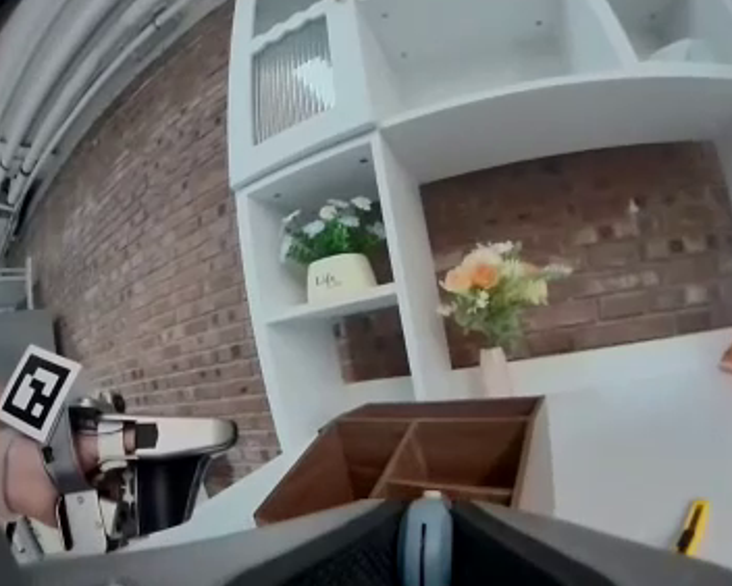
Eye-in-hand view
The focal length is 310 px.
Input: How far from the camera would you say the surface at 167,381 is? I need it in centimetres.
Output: 116.2
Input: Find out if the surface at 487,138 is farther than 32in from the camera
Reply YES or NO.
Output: NO.
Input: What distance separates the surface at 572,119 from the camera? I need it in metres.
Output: 0.446
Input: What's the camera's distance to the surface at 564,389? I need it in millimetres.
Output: 533
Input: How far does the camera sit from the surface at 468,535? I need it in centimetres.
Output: 7.6
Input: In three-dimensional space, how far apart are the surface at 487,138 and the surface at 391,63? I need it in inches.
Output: 13.4
